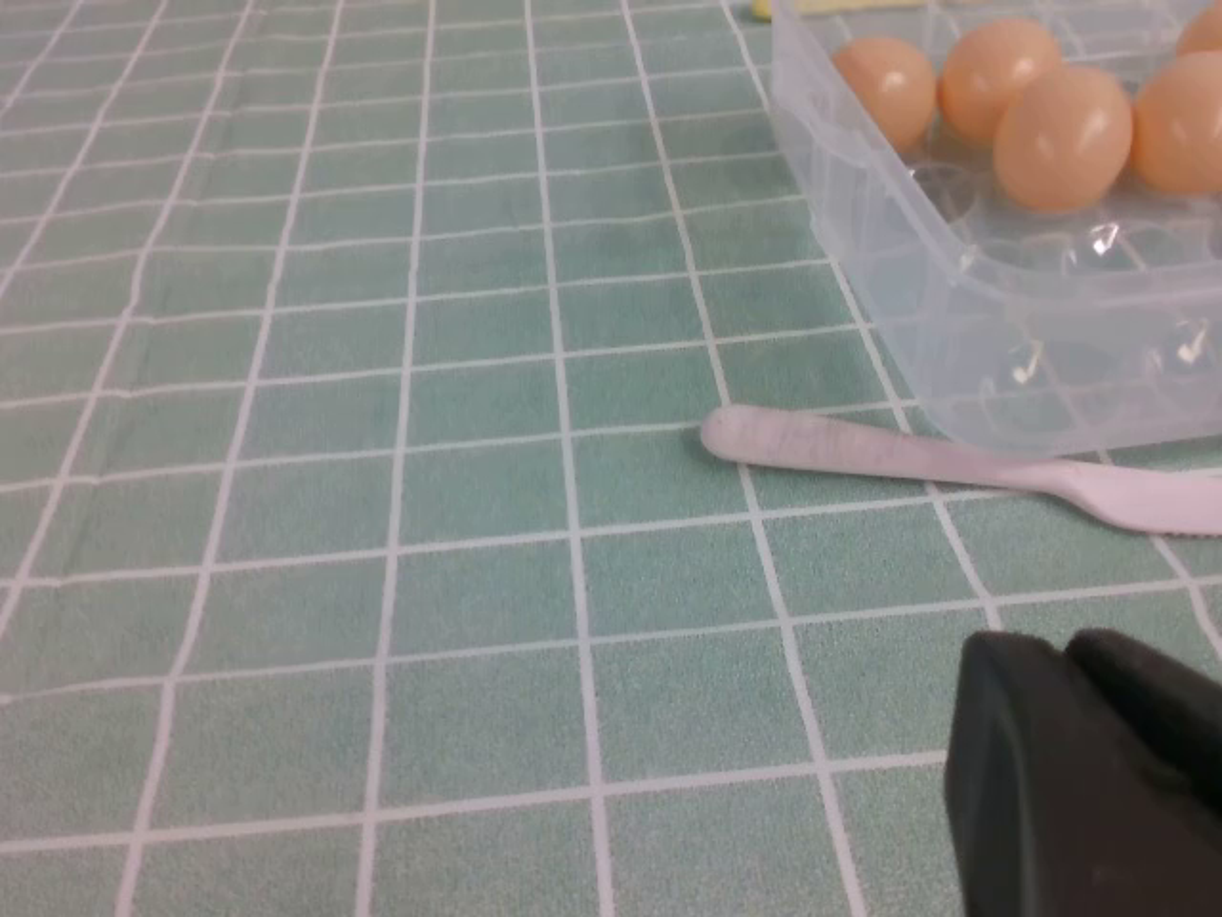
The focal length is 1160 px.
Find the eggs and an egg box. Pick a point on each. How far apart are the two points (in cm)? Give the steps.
Eggs: pixel (1064, 140), depth: about 37.7 cm
Egg box: pixel (955, 365), depth: about 29.5 cm
Gap in the image plane: about 9.9 cm
Depth gap = 37.7 - 29.5 = 8.2 cm
Distance = sqrt(gap in the image plane^2 + depth gap^2) = sqrt(9.9^2 + 8.2^2) = 12.9 cm
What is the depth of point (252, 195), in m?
0.46
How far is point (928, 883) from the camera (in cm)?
22.9
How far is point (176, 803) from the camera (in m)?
0.25
